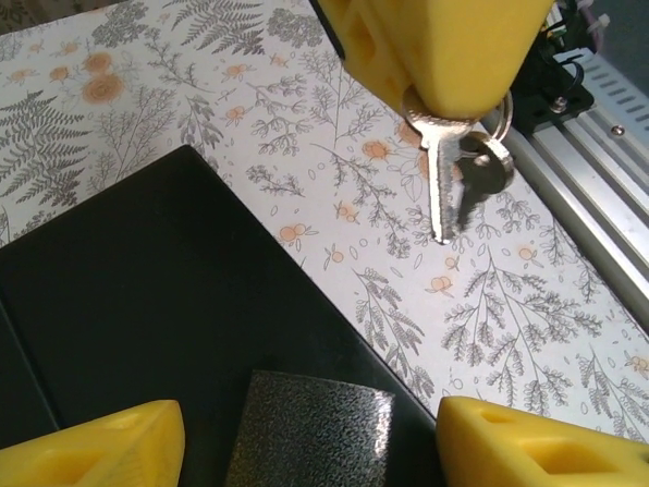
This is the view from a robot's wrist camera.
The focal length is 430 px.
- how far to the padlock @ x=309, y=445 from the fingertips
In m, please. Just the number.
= 0.007
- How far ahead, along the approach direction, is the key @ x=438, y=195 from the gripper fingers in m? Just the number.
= 0.011
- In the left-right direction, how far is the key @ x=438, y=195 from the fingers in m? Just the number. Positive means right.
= 0.024
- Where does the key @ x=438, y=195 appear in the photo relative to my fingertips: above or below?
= above
